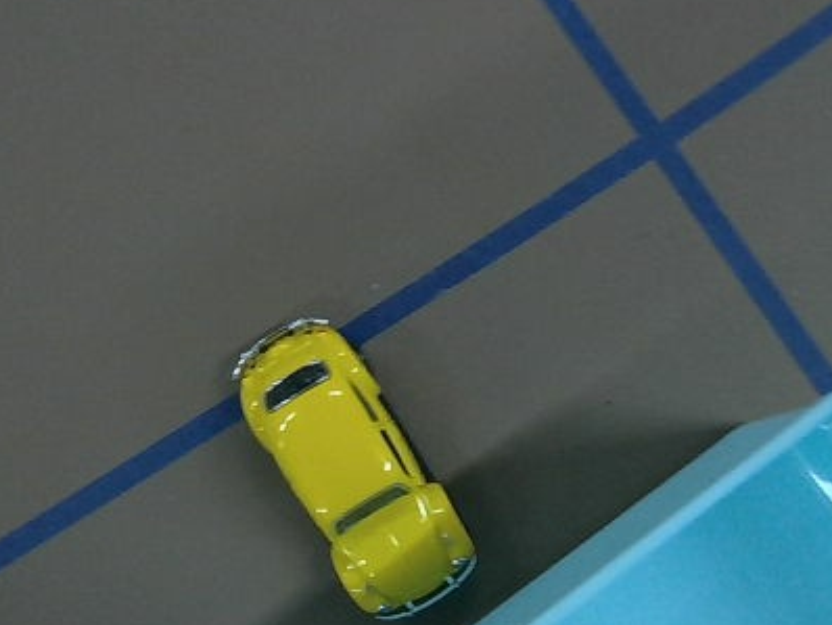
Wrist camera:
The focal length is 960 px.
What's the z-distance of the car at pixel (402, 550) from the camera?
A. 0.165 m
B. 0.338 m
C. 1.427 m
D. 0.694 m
B
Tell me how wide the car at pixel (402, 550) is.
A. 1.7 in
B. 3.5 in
A
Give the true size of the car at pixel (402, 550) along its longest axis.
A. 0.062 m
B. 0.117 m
B
